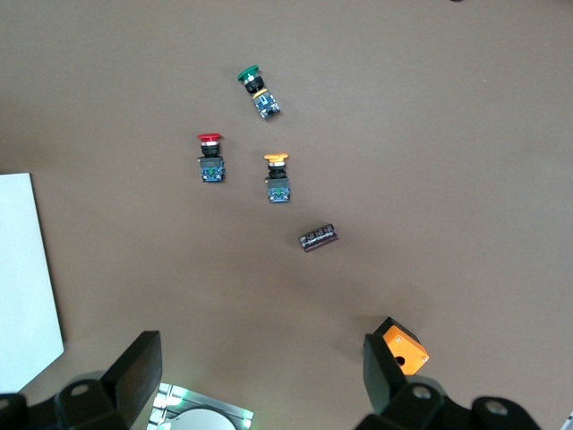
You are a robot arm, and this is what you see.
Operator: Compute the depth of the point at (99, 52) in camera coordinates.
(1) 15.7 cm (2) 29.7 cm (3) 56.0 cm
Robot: 3
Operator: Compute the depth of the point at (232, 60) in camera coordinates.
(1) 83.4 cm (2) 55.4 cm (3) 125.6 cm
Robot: 2
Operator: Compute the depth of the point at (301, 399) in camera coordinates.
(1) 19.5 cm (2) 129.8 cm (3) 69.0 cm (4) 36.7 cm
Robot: 3
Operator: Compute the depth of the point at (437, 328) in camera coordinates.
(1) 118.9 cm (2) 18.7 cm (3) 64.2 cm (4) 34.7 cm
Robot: 3
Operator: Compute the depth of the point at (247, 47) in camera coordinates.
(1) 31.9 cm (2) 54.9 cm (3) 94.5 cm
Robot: 2
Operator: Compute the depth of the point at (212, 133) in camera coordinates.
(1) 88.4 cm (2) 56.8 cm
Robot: 2
